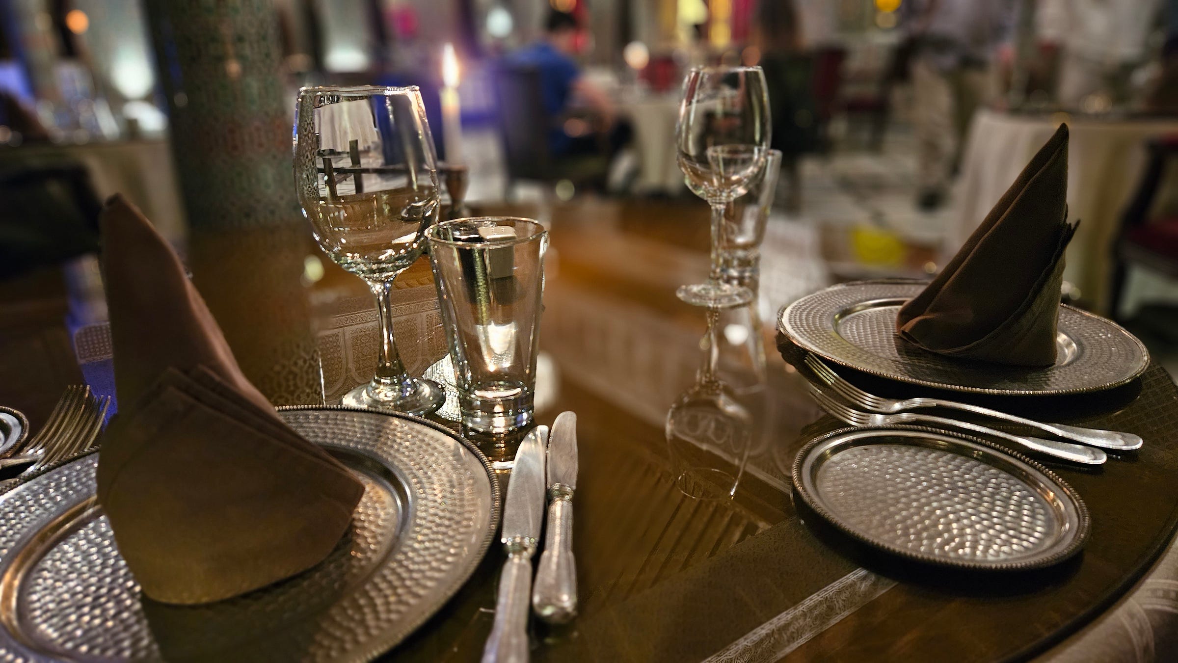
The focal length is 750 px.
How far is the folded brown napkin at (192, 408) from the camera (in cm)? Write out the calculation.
Opposite edges: (100, 219), (348, 526)
Real size ~ 20.4 cm
Size in pixels = sqrt((348 - 100)**2 + (526 - 219)**2) = 395 px
Distance from the camera = focal length * real size / size in pixels = 750 * 20.4 / 395 = 38.7 cm
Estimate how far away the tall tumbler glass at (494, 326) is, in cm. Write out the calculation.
Opposite edges: (483, 216), (520, 428)
Real size ~ 16.0 cm
Size in pixels = sqrt((520 - 483)**2 + (428 - 216)**2) = 215 px
Distance from the camera = focal length * real size / size in pixels = 750 * 16.0 / 215 = 55.8 cm
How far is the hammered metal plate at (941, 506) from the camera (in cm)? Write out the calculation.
Opposite edges: (794, 462), (1089, 534)
Real size ~ 19.4 cm
Size in pixels = sqrt((1089 - 794)**2 + (534 - 462)**2) = 304 px
Distance from the camera = focal length * real size / size in pixels = 750 * 19.4 / 304 = 47.9 cm
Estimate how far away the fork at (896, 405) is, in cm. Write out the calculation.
Opposite edges: (808, 365), (1140, 448)
Real size ~ 27.3 cm
Size in pixels = sqrt((1140 - 808)**2 + (448 - 365)**2) = 342 px
Distance from the camera = focal length * real size / size in pixels = 750 * 27.3 / 342 = 59.9 cm
